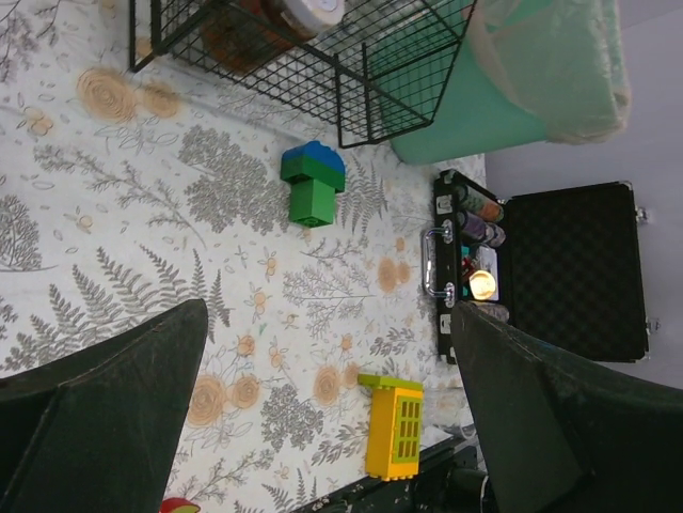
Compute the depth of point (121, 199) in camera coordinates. 295 mm
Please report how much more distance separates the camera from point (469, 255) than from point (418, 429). 185 mm
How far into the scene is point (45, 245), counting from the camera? 257 mm
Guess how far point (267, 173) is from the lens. 401 mm
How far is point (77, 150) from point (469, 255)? 575 mm
